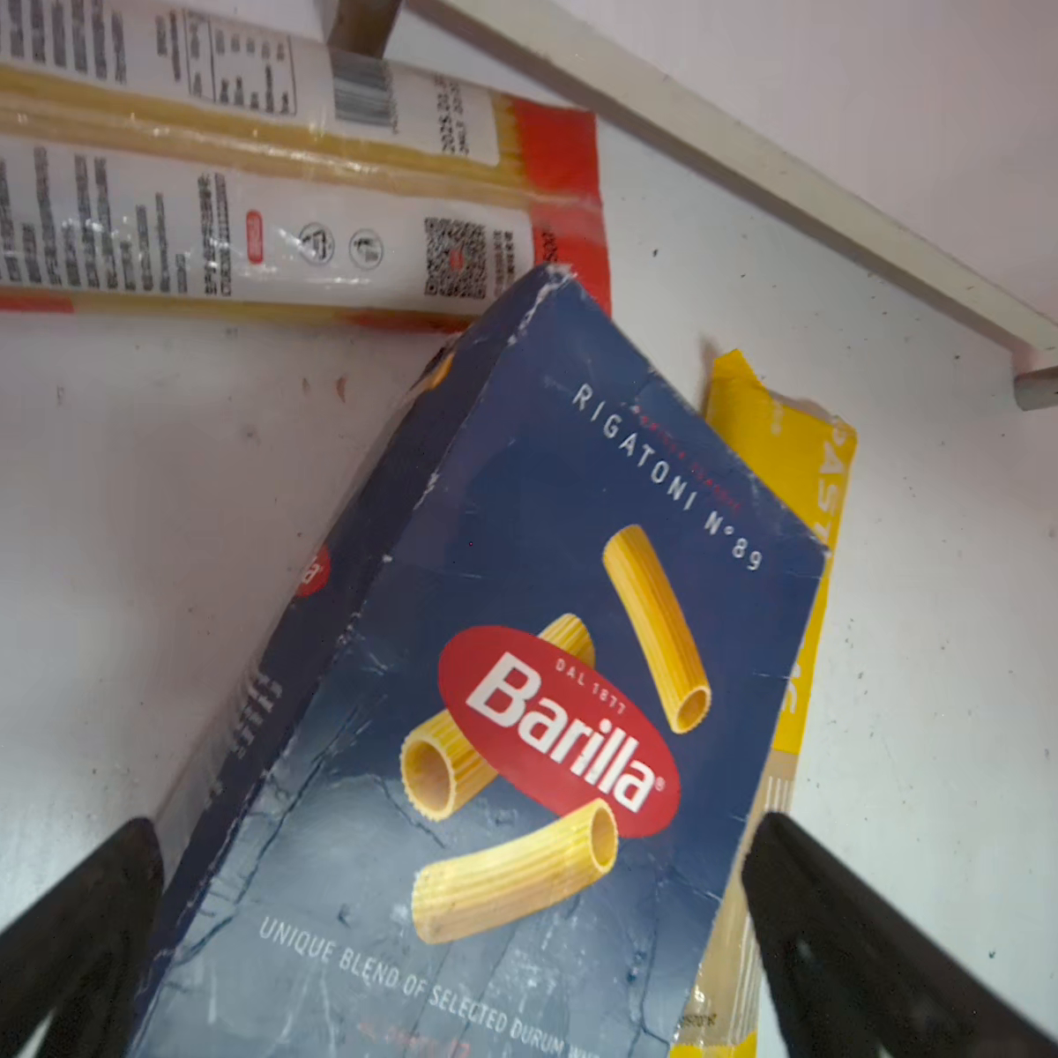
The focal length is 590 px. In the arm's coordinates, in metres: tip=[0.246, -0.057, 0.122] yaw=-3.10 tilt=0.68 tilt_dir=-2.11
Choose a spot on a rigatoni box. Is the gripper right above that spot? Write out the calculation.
Rigatoni box: at (453, 850)
Where the gripper would land: (367, 778)
Error right in the picture: about 0.022 m
Error up in the picture: about -0.019 m
Picture right, in the arm's axes = (cos(yaw), sin(yaw)) = (cos(-3.10), sin(-3.10)) = (-0.999, -0.042)
Picture up, in the arm's axes = (-sin(yaw), cos(yaw)) = (0.042, -0.999)
Move = error right * picture right + error up * picture up = 0.022 * (-0.999, -0.042) + (-0.019) * (0.042, -0.999) = (-0.023, 0.018) m
New position = tip + move = (0.246, -0.057) + (-0.023, 0.018) = (0.223, -0.039) m
Length of the move = sqrt((-0.023)^2 + 0.018^2) = 0.029 m
Lined up (within 0.02 m)? 0.029 >= 0.02, so no
